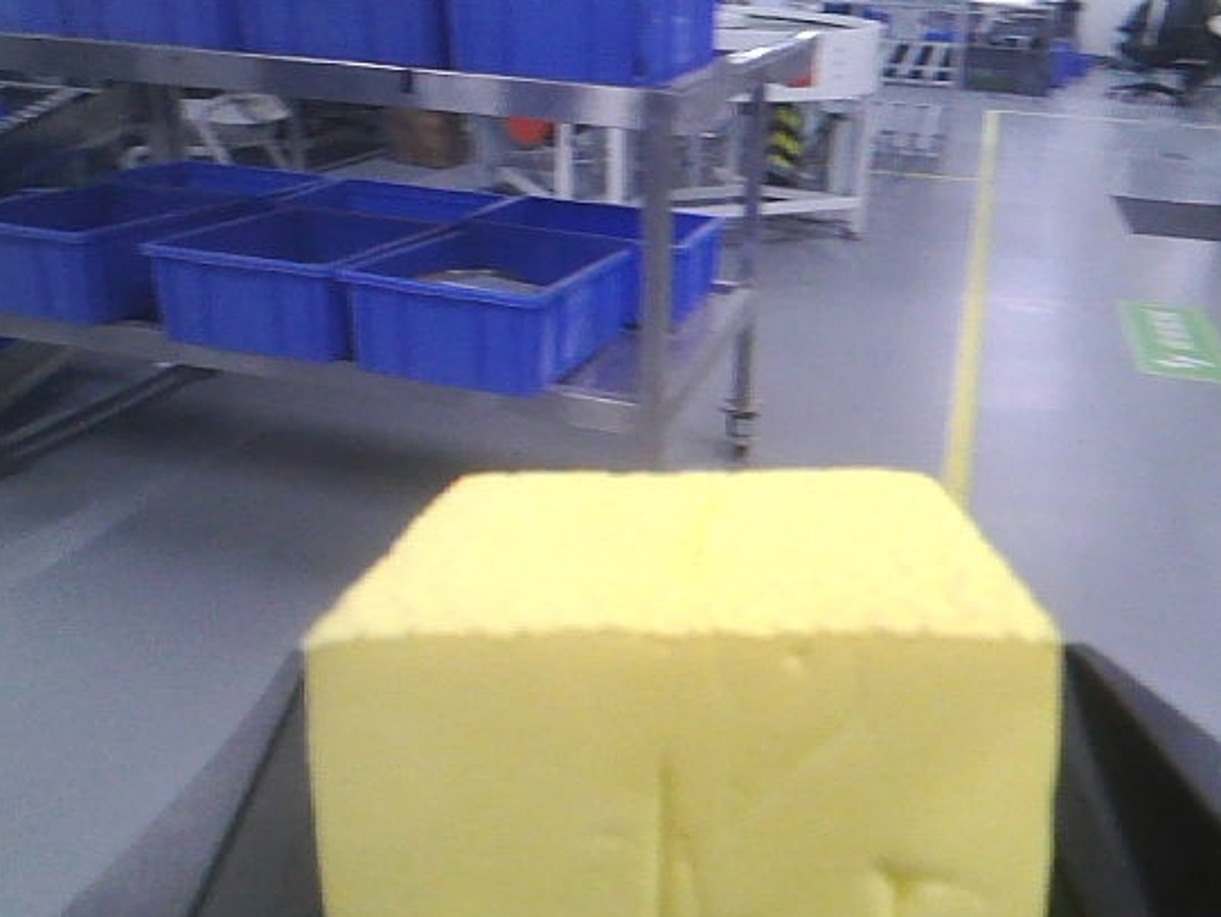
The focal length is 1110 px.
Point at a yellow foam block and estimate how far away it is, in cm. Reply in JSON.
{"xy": [683, 728], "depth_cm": 7.7}
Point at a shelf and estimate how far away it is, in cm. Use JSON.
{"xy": [656, 255], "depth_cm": 167.7}
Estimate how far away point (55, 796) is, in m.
1.469
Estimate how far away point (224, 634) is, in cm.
181.7
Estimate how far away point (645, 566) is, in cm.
8.5
